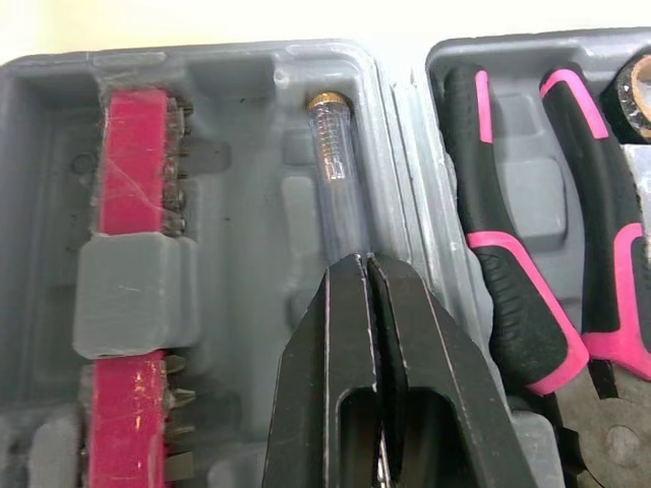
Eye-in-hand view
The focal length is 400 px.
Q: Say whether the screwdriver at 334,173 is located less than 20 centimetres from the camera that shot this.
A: yes
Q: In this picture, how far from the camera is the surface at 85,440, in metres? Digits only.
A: 0.091
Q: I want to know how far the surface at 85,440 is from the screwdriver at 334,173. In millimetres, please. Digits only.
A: 92
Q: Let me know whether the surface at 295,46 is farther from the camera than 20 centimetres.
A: no
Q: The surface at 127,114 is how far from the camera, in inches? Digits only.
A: 4.5
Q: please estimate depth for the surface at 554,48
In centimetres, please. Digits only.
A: 12.3
